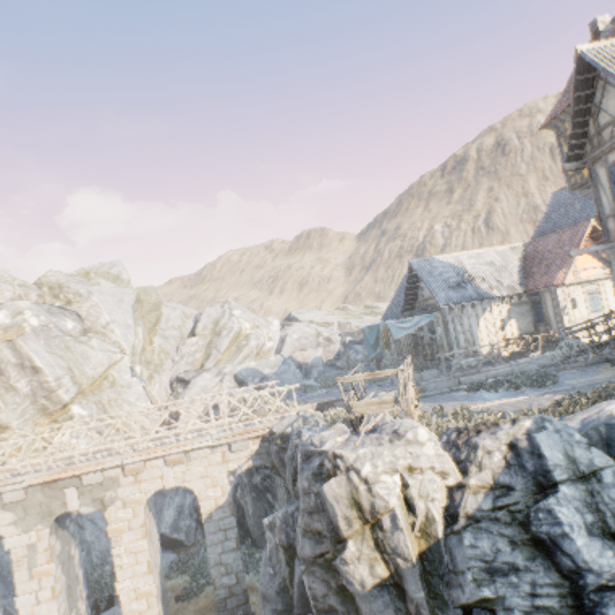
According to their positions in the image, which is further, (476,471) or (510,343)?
(510,343)

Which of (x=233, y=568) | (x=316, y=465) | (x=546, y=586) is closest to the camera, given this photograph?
(x=546, y=586)

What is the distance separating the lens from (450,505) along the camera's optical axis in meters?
9.87

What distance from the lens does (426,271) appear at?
29769mm

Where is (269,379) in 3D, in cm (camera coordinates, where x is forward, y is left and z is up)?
(3523, 261, -495)

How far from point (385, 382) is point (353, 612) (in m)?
16.4

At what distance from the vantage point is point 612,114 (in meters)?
15.8

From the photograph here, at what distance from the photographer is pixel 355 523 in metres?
10.7

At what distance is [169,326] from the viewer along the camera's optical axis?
4173cm

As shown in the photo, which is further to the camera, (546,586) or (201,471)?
(201,471)

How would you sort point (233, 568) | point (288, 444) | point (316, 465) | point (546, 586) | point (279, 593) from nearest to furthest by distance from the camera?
point (546, 586)
point (316, 465)
point (279, 593)
point (288, 444)
point (233, 568)

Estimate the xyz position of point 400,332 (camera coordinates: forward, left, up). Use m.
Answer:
(27.96, -5.00, -1.39)

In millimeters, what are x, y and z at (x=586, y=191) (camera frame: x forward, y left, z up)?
(21806, -11694, 4826)

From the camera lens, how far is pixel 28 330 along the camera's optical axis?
3309cm

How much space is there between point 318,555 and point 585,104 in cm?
1570

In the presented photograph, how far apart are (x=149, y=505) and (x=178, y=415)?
14720 millimetres

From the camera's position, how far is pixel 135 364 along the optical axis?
3629cm

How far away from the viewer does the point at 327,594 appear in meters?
11.7

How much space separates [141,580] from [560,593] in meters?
13.9

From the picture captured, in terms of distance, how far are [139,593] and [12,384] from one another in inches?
771

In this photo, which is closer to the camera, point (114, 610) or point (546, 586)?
point (546, 586)

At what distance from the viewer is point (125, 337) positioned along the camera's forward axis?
3731 cm

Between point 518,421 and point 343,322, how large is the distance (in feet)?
117
